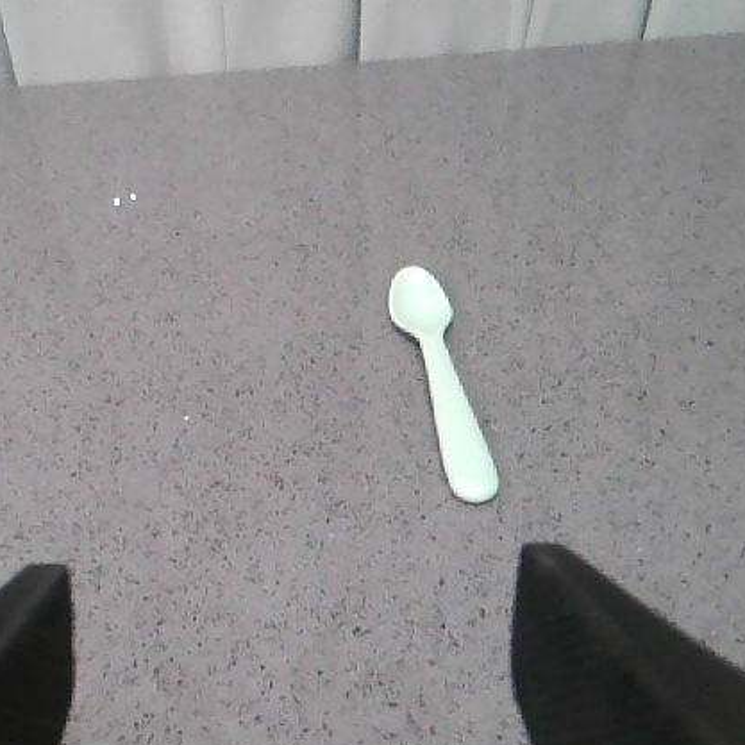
For the fingers to line up with the spoon, the hand should shift 8 centimetres to the right.
The approach depth from the fingertips to the spoon is about 36 centimetres.
